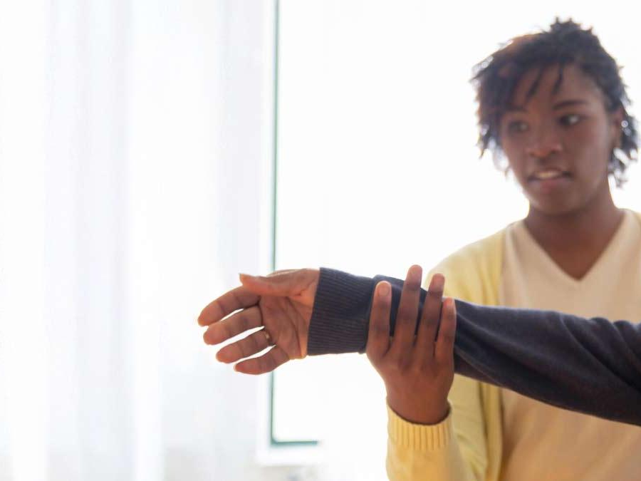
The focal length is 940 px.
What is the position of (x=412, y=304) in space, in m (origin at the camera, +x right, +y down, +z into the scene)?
(0.13, 0.09, 1.27)

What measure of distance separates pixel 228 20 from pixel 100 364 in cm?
84

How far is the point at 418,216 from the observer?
227cm

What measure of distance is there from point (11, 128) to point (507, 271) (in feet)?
3.76

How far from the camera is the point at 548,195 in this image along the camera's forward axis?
5.22 ft

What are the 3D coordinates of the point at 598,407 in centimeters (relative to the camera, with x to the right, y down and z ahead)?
(38, 23, 126)

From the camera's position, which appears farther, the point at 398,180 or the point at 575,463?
the point at 398,180

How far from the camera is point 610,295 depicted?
5.16 ft

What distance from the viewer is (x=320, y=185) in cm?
226

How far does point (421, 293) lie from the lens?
1312mm

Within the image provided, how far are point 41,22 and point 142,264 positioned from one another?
0.57 m

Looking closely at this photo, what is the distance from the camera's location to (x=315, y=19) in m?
2.29

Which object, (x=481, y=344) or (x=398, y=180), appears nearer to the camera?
(x=481, y=344)

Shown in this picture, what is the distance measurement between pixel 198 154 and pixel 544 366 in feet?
3.88

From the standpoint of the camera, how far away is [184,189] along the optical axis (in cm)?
222

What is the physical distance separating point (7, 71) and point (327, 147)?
0.72 meters

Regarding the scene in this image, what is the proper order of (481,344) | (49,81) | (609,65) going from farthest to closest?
(49,81)
(609,65)
(481,344)

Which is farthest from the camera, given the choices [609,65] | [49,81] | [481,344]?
[49,81]

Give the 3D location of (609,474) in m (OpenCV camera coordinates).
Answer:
(0.45, 0.37, 1.44)

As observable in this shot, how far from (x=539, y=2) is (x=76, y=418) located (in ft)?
4.83

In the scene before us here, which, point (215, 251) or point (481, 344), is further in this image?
point (215, 251)

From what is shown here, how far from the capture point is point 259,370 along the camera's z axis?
129 cm

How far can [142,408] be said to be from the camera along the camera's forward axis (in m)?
2.20
